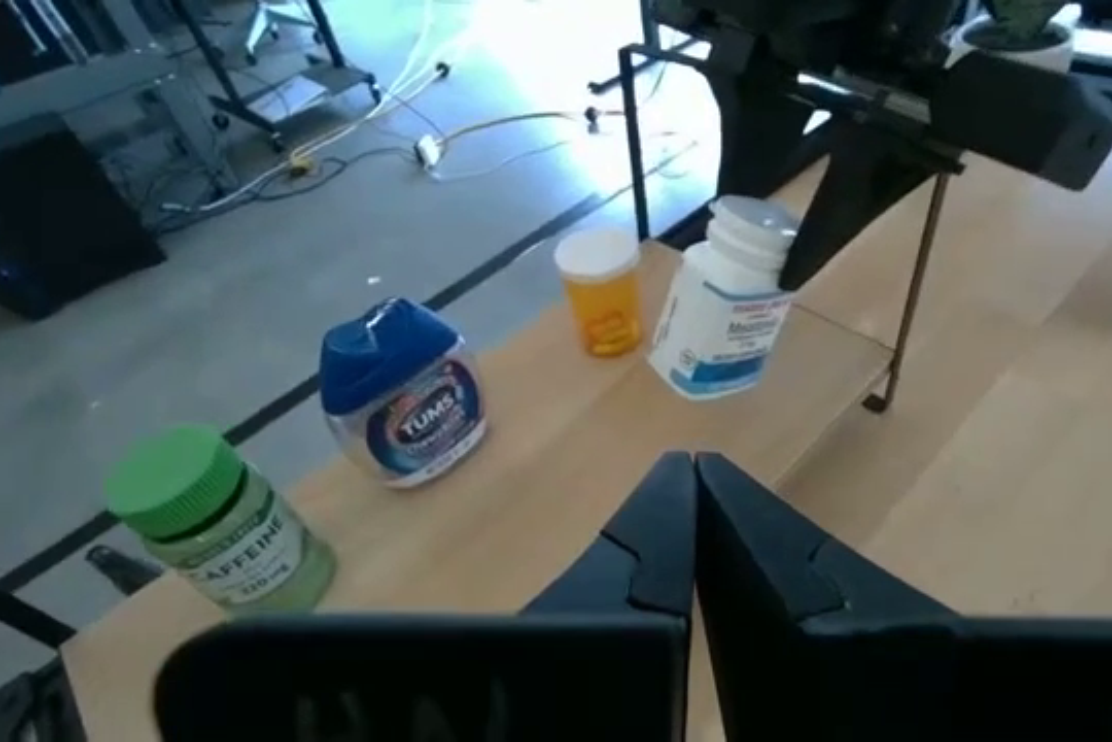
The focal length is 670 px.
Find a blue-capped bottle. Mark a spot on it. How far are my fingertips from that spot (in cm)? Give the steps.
Where the fingertips would meet: at (689, 492), depth: about 11.0 cm
Blue-capped bottle: at (402, 392), depth: about 28.3 cm
Forward = object depth - fingertip depth = 28.3 - 11.0 = 17.3 cm
Right of the fingertips: about -10.5 cm
Down from the fingertips: about -1.2 cm
Distance = sqrt(forward^2 + right^2 + down^2) = sqrt(17.3^2 + (-10.5)^2 + (-1.2)^2) = 20.3 cm
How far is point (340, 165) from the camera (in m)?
2.664
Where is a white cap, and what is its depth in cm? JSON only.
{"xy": [598, 252], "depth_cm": 36.4}
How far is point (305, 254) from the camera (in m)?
2.185
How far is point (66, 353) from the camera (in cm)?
195.6
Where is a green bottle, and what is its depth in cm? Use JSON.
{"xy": [198, 514], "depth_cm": 23.3}
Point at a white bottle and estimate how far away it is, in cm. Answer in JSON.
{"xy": [723, 310], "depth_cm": 27.9}
